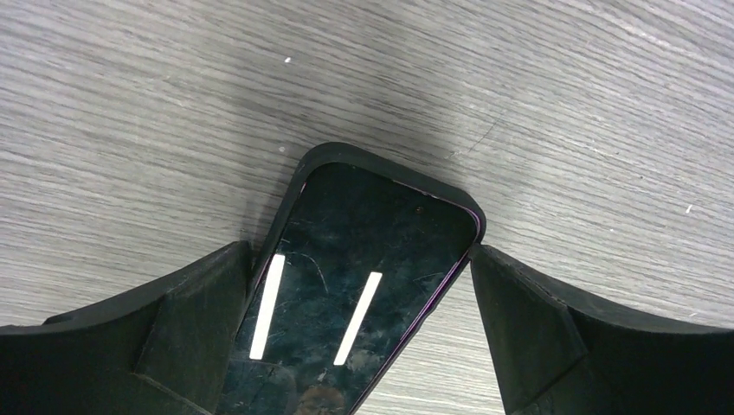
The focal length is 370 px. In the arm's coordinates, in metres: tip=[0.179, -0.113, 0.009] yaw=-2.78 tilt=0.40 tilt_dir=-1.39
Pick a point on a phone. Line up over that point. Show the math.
Phone: pixel (376, 231)
Where the gripper would land: (359, 254)
Error right in the picture ≈ 0.006 m
Error up in the picture ≈ 0.015 m
Picture right, in the arm's axes = (cos(yaw), sin(yaw)) = (cos(-2.78), sin(-2.78)) = (-0.935, -0.354)
Picture up, in the arm's axes = (-sin(yaw), cos(yaw)) = (0.354, -0.935)
Move = error right · picture right + error up · picture up = 0.006 · (-0.935, -0.354) + 0.015 · (0.354, -0.935) = (0.000, -0.016) m
Goal = tip + move = (0.179, -0.113) + (0.000, -0.016) = (0.179, -0.129) m
Distance to move = √(0.000² + (-0.016)²) = 0.016 m
Lined up before moving (within 0.02 m)? 0.016 < 0.02, so yes
